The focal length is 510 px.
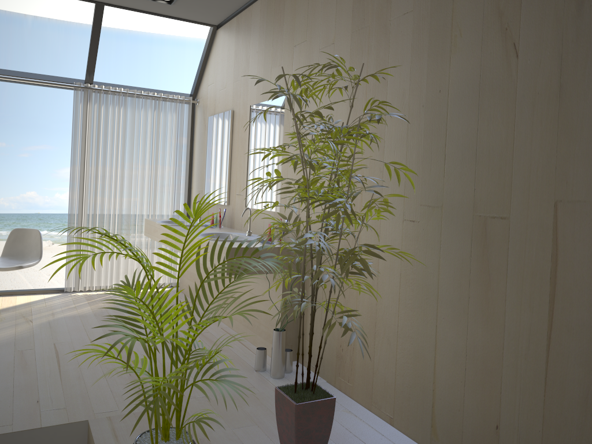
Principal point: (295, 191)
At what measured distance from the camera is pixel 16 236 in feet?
15.4

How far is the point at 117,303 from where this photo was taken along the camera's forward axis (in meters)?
1.99

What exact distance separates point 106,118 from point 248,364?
3082 mm

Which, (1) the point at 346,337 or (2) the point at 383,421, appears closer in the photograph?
(2) the point at 383,421

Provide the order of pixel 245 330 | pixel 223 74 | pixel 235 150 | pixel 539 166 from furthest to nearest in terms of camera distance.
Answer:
1. pixel 223 74
2. pixel 235 150
3. pixel 245 330
4. pixel 539 166

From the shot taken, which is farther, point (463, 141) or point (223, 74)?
point (223, 74)

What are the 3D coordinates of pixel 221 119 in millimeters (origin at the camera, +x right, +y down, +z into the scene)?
(-715, -687, 4888)

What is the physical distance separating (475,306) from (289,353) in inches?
57.0

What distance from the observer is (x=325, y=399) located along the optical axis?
7.22 ft

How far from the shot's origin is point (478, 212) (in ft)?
7.02

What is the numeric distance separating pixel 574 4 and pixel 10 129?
48.9 ft

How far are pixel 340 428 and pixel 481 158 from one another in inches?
57.5

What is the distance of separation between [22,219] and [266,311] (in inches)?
501

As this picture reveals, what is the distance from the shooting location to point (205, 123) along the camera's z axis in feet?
17.6

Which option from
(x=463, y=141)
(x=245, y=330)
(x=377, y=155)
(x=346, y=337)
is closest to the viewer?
(x=463, y=141)

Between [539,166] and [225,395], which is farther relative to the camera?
[225,395]

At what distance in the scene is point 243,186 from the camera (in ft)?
14.4

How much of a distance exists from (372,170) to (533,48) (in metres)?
1.07

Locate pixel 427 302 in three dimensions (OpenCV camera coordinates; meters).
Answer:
(0.61, 0.52, 2.38)

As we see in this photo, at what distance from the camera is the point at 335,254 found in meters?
2.30

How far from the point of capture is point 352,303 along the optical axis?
291 centimetres

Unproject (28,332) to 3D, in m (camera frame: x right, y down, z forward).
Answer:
(-1.98, 1.05, 3.79)

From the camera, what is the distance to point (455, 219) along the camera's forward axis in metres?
2.25
